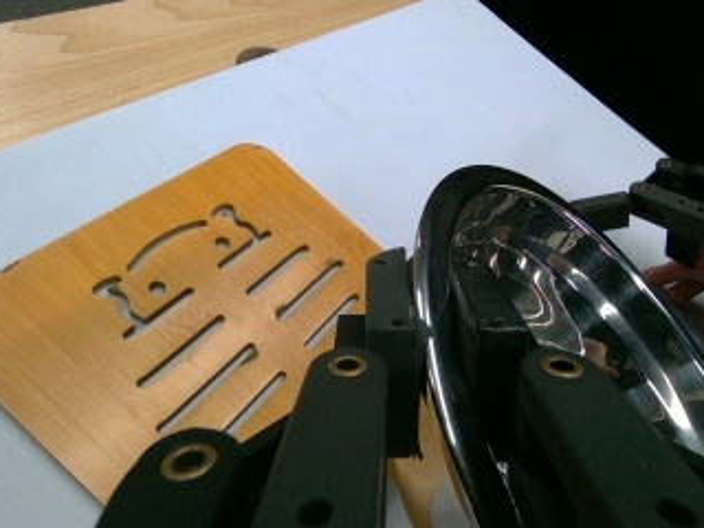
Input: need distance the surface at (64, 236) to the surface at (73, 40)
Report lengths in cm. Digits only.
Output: 15
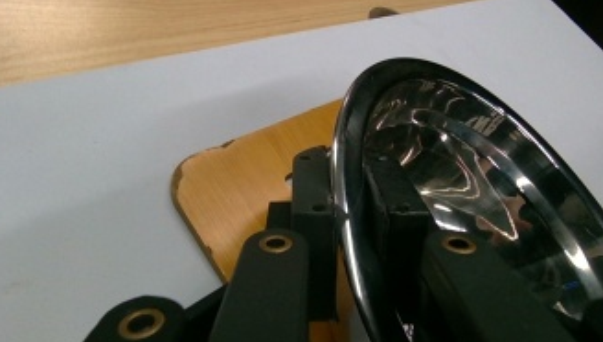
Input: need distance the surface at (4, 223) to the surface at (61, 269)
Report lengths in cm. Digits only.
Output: 2
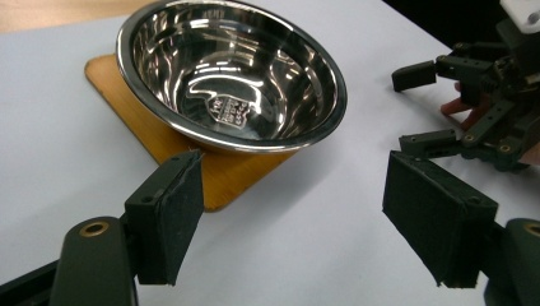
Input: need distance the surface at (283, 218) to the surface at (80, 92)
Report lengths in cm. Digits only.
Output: 15
